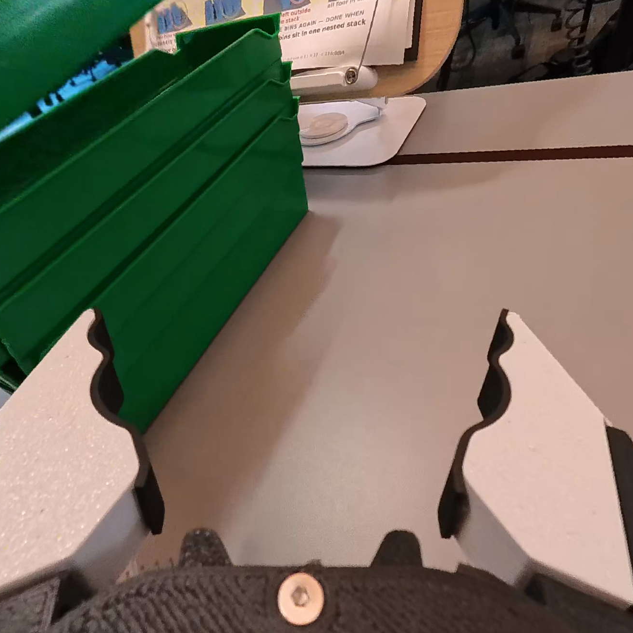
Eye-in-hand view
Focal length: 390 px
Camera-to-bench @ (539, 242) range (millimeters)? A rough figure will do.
299
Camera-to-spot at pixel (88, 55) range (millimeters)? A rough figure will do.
184
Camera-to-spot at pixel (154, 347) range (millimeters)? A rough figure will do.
243
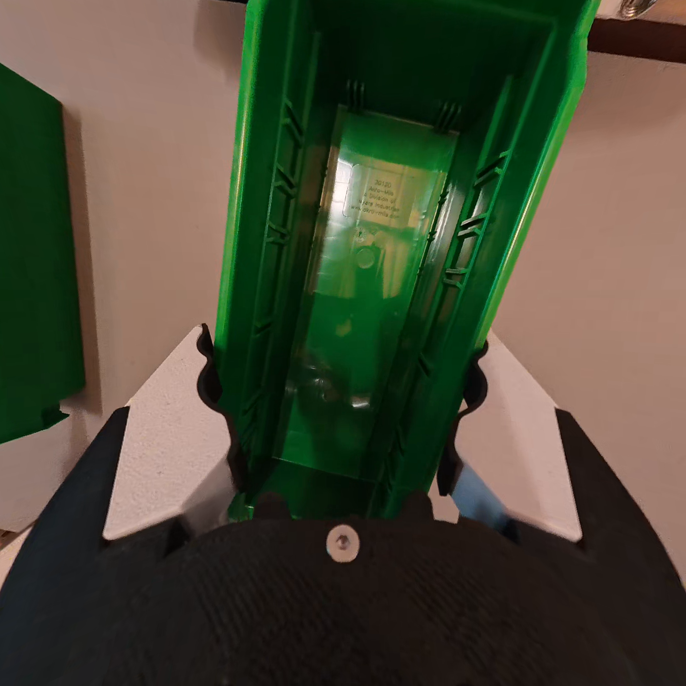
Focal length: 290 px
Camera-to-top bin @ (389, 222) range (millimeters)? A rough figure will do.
183
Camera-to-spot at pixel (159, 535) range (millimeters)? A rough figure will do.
54
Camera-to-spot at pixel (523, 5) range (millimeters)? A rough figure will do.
99
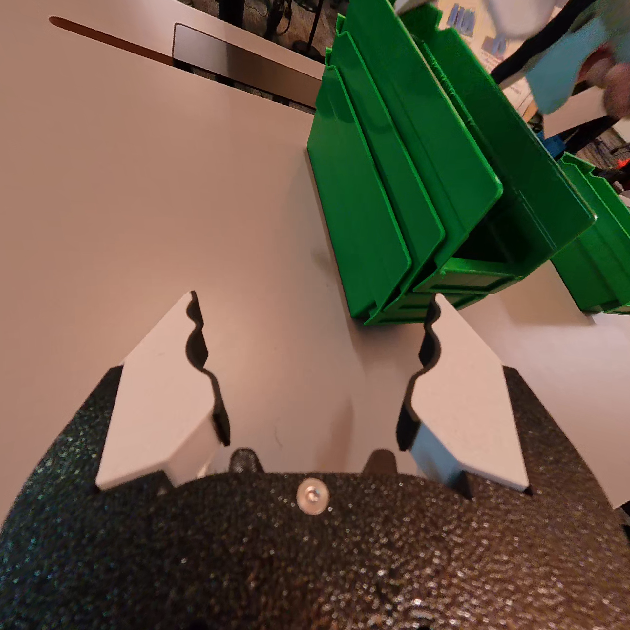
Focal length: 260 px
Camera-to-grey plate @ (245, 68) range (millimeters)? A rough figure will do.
395
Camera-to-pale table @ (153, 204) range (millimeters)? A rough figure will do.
243
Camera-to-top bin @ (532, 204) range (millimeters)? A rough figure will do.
200
